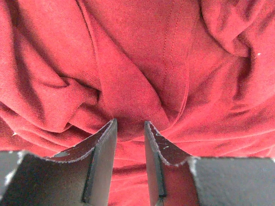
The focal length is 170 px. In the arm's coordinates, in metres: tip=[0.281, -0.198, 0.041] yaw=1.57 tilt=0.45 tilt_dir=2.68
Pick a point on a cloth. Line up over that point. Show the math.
Cloth: pixel (142, 51)
Going straight down, the gripper lands at: (129, 122)
Error right in the picture ≈ 0.015 m
Error up in the picture ≈ 0.057 m
Picture right, in the arm's axes = (cos(yaw), sin(yaw)) = (cos(1.57), sin(1.57)) = (0.001, 1.000)
Picture up, in the arm's axes = (-sin(yaw), cos(yaw)) = (-1.000, 0.001)
Move = error right * picture right + error up * picture up = 0.015 * (0.001, 1.000) + 0.057 * (-1.000, 0.001) = (-0.057, 0.015) m
Goal = tip + move = (0.281, -0.198) + (-0.057, 0.015) = (0.224, -0.183) m
Distance to move = sqrt((-0.057)^2 + 0.015^2) = 0.059 m
Lined up to begin with (within 0.02 m)? 0.059 >= 0.02, so no
